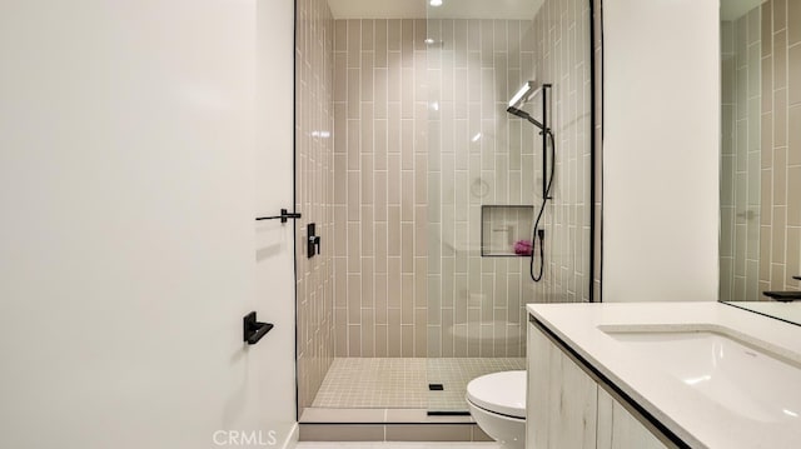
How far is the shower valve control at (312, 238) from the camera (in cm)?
231.5
